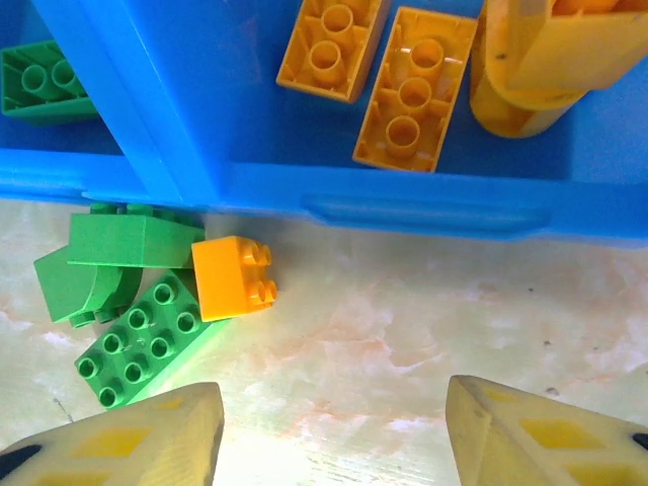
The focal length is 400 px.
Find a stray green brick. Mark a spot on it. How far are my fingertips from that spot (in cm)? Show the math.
Where the fingertips would meet: at (334, 398), depth ≈ 9.3 cm
Stray green brick: at (145, 237), depth ≈ 14.4 cm
Ahead = object depth - fingertip depth = 14.4 - 9.3 = 5.1 cm
Right of the fingertips ≈ -6.8 cm
Down from the fingertips ≈ -3.9 cm
Total distance = √(ahead² + right² + down²) = √(5.1² + (-6.8)² + (-3.9)²) = 9.4 cm
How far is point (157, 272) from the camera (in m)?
0.192
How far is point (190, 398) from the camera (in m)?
0.080
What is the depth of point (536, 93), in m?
0.134
